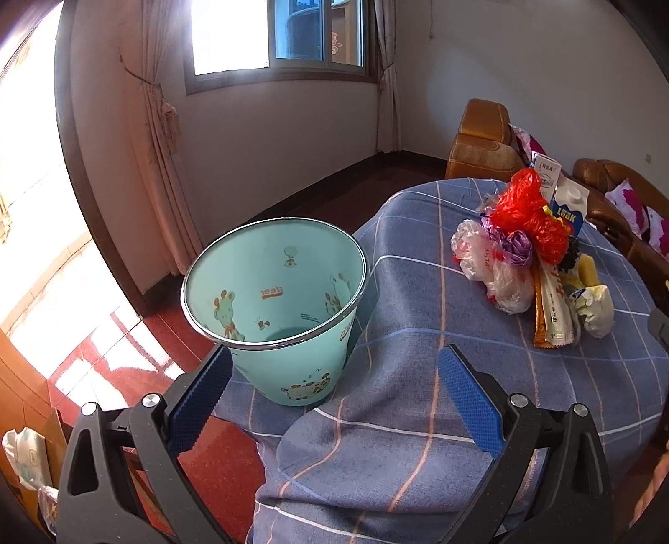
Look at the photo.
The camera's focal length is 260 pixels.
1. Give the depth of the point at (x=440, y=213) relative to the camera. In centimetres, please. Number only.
36.2
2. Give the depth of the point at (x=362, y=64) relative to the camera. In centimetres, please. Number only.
174.1
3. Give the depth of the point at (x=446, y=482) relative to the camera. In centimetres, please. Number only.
13.0
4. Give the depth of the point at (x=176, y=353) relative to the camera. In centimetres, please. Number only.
84.7
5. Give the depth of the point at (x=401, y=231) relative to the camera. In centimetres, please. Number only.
31.9
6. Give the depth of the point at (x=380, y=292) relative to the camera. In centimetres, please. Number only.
26.3
